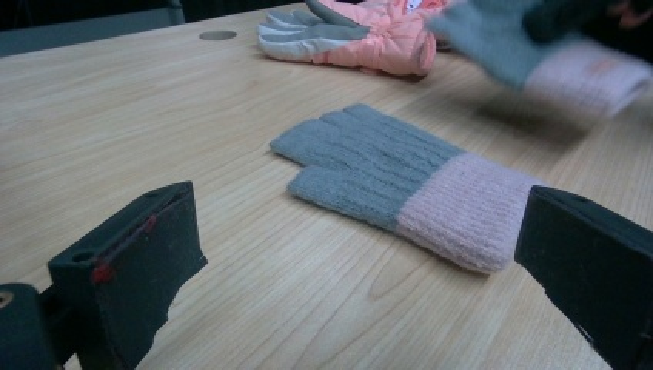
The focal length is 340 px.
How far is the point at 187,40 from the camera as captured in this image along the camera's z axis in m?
0.431

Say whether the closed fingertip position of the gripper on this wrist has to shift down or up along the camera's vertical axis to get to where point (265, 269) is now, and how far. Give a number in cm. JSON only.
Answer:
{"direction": "down", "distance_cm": 3.1}

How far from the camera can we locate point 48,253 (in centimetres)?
15.8

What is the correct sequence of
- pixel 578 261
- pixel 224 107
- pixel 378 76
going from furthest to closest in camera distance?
pixel 378 76 > pixel 224 107 > pixel 578 261

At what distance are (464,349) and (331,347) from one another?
0.167ft

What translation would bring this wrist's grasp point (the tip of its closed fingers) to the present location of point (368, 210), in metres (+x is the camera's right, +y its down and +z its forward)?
(0.012, 0.006, 0.060)

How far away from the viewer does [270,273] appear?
0.152 m

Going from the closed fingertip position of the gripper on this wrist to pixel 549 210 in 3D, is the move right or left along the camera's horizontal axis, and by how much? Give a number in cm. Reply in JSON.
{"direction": "right", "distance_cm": 4.4}

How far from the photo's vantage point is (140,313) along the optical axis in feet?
0.222

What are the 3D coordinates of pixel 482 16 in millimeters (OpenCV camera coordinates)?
(119, -129, 252)

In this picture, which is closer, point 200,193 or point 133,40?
point 200,193

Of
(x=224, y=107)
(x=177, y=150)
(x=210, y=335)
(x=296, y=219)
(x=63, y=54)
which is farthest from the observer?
(x=63, y=54)

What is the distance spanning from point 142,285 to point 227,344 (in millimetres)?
71

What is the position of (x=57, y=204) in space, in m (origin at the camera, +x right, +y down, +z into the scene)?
(-0.150, 0.010, 0.185)

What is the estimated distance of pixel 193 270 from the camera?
0.088m

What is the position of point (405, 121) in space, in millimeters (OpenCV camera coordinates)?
(64, -52, 270)

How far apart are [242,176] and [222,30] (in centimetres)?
35.5

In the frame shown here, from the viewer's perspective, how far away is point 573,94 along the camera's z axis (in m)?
0.211

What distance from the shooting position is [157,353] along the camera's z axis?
12.3 cm

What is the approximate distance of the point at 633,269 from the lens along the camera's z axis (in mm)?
62

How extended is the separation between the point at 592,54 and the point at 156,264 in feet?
0.931

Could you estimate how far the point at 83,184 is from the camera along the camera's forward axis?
0.199 m

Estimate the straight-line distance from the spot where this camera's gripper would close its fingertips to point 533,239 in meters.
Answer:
0.052

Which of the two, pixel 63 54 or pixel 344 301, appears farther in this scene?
pixel 63 54

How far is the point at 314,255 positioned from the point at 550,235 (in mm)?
103

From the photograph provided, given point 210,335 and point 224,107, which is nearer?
point 210,335

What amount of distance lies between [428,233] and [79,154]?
229mm
